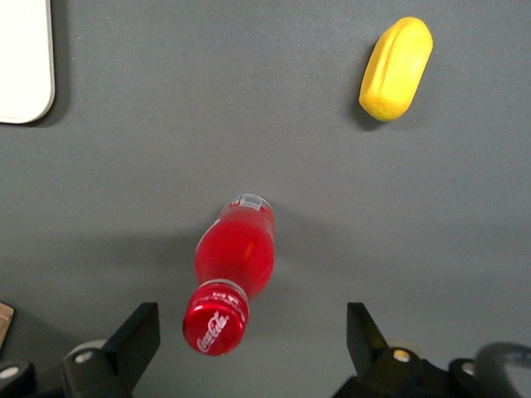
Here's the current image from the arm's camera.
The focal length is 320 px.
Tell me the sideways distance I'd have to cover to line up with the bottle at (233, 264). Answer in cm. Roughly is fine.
Left: 1 cm.

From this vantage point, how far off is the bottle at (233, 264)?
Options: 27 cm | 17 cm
17 cm

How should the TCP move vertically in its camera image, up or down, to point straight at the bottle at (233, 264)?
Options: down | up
up

